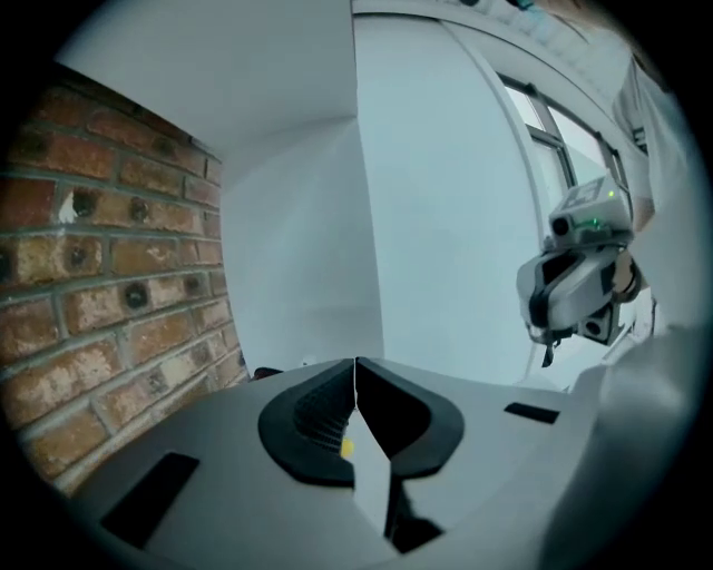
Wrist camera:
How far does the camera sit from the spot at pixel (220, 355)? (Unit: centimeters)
25.6 centimeters, roughly.

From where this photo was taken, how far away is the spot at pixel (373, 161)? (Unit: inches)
That's 8.4 inches.

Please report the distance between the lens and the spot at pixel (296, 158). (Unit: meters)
It's about 0.207 meters away.

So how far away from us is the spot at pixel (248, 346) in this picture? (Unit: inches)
9.7 inches from the camera.

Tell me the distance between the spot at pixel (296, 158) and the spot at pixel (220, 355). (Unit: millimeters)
It comes to 373 millimeters.

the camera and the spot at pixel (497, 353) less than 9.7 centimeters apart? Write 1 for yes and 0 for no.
0

